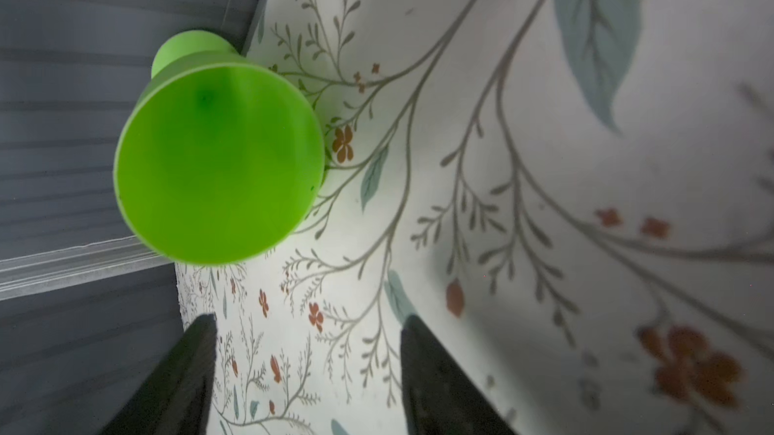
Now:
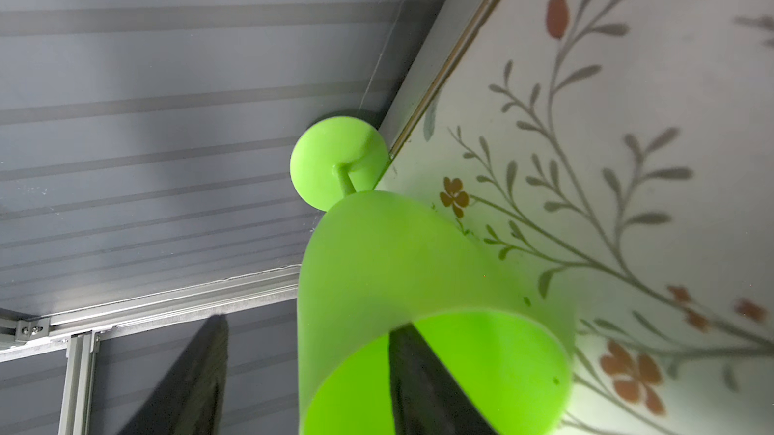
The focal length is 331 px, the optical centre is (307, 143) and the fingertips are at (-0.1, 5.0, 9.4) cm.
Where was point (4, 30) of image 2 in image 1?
out of view
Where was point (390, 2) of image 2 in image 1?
out of view
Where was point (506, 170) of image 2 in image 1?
[297, 43]
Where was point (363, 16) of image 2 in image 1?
out of view
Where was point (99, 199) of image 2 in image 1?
out of view
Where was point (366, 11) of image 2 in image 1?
out of view
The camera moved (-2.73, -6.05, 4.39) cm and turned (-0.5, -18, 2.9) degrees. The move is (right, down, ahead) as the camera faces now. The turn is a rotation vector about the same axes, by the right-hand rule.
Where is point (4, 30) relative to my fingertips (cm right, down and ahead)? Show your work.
Match in image 1: out of view, so can't triangulate
Depth by eye ≈ 13.9 cm
Right of the camera ≈ -12.7 cm
Down from the camera ≈ -4.5 cm
Offset = (right, down, depth) - fingertips = (-12.7, -4.5, 13.9) - (-0.1, 5.0, 9.4) = (-12.6, -9.5, 4.5) cm
Between the fingers? no
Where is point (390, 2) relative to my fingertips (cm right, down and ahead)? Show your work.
Match in image 1: out of view, so can't triangulate
Depth by eye ≈ 17.1 cm
Right of the camera ≈ 4.3 cm
Down from the camera ≈ -6.8 cm
Offset = (right, down, depth) - fingertips = (4.3, -6.8, 17.1) - (-0.1, 5.0, 9.4) = (4.4, -11.8, 7.7) cm
Between the fingers? no
